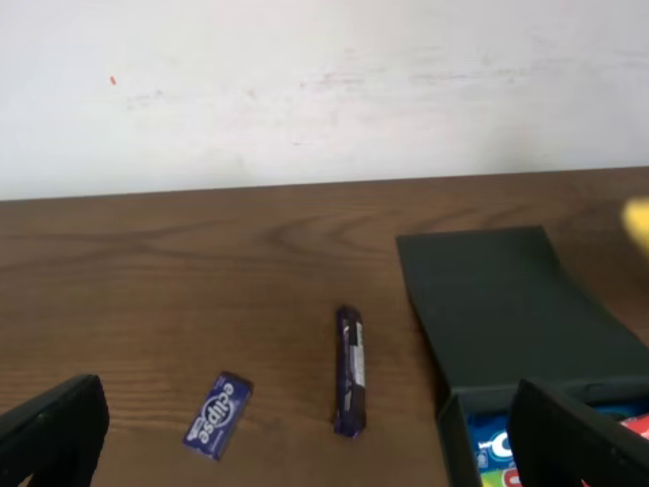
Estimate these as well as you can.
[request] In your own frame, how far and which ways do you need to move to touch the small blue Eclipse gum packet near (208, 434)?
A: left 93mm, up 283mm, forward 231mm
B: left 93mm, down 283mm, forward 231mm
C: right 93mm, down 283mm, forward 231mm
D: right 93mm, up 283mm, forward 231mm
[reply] B
